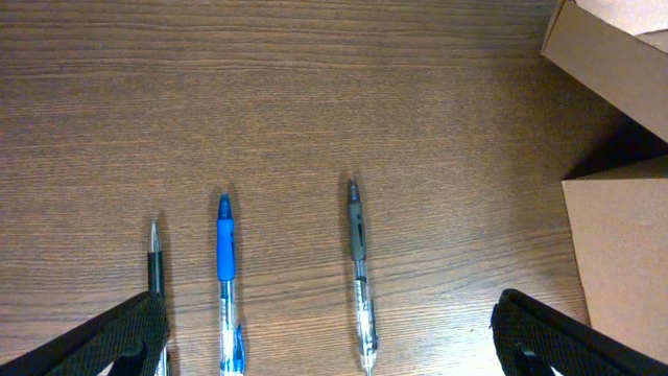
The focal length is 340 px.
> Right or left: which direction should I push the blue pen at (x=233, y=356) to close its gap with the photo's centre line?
right
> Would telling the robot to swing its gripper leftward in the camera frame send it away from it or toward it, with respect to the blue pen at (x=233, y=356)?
toward it
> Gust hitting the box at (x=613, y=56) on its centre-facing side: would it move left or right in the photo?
right
